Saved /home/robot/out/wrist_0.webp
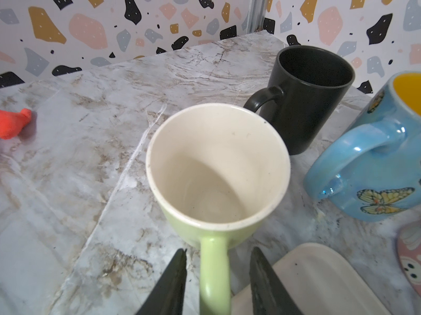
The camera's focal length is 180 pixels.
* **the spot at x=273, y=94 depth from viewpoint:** 17.9 centimeters
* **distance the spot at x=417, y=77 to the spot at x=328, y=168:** 11.1 centimeters
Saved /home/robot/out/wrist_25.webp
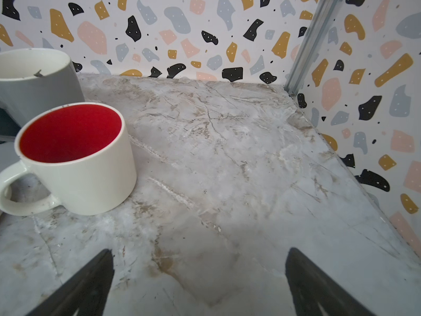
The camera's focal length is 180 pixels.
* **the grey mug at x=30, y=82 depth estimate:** 16.0 centimeters
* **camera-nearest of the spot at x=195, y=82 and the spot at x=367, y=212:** the spot at x=367, y=212
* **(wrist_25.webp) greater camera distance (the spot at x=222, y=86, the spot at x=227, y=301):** the spot at x=222, y=86
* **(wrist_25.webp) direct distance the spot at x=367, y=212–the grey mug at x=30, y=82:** 40.7 centimeters
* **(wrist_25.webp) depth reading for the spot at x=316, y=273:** 7.7 centimeters
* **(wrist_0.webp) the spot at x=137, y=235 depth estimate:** 17.6 centimeters
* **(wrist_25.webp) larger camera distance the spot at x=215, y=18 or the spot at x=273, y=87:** the spot at x=273, y=87
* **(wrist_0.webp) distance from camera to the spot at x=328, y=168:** 13.3 centimeters
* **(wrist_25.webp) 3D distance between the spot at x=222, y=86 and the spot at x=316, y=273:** 40.4 centimeters
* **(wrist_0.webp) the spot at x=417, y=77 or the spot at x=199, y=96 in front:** the spot at x=417, y=77
